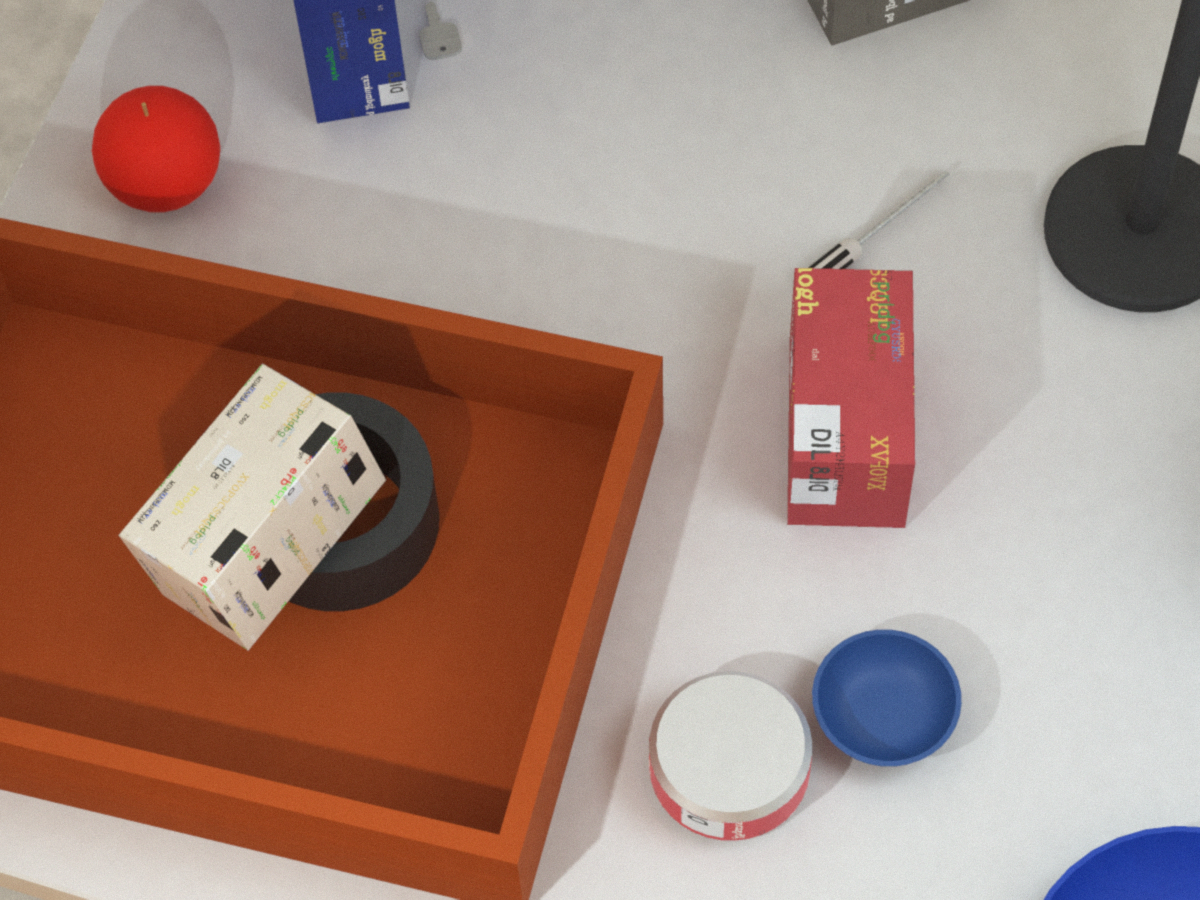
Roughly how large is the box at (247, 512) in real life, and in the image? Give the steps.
True size ≈ 13.4 cm
Edges: (175, 602), (334, 406)
Size in the image = √((334 − 175)² + (602 − 406)²) = 252 px
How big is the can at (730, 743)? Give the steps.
True size ≈ 8.8 cm
Edges: (730, 671), (730, 840)
Size in the image = 840 − 671 = 169 px
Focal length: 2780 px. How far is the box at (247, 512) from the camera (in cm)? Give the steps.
Depth = focal length × true size / size in the image = 2780 × 13.4 / 252 = 147.8 cm
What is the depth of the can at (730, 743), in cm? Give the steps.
Depth = focal length × true size / size in the image = 2780 × 8.8 / 169 = 144.8 cm
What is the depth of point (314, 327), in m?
1.556
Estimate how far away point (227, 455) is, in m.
1.431
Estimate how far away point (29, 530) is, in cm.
155.0
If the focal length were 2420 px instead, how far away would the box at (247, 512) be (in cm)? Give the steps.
Depth = focal length × true size / size in the image = 2420 × 13.4 / 252 = 128.7 cm
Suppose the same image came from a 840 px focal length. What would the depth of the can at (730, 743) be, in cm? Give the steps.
Depth = focal length × true size / size in the image = 840 × 8.8 / 169 = 43.7 cm
